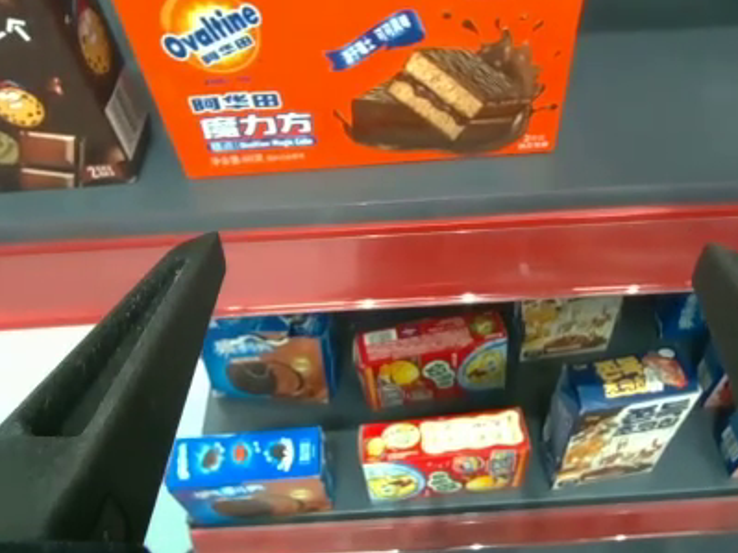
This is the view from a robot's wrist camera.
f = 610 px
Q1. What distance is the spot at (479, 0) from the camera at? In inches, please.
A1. 8.4 inches

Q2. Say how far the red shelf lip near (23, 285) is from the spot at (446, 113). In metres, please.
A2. 0.199 metres

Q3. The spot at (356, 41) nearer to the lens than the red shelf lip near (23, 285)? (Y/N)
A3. Y

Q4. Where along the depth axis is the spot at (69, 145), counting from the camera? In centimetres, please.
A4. 26.4 centimetres

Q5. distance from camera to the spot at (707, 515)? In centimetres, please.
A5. 52.4 centimetres

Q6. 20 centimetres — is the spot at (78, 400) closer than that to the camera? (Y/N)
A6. Y

